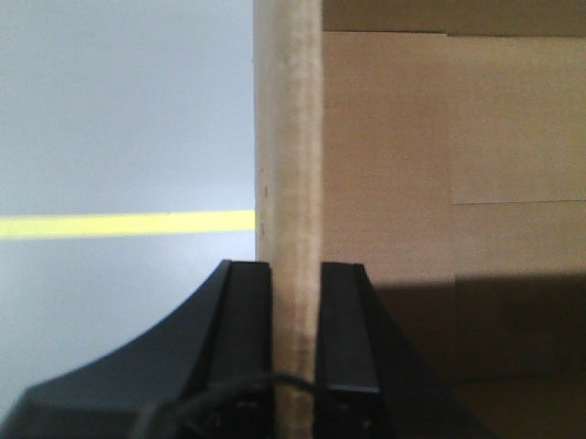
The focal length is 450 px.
**What's the distance from my viewpoint to the box at 288,137?**
About 8.1cm

**Could you check which is nearer to the camera, the point at 353,358 or the point at 451,117?**
The point at 353,358

**Work out how far the point at 550,76 is from the camera's viewpoint.**
About 34.7cm

**What is the distance between the camera and the point at 446,47?**
About 33.4cm

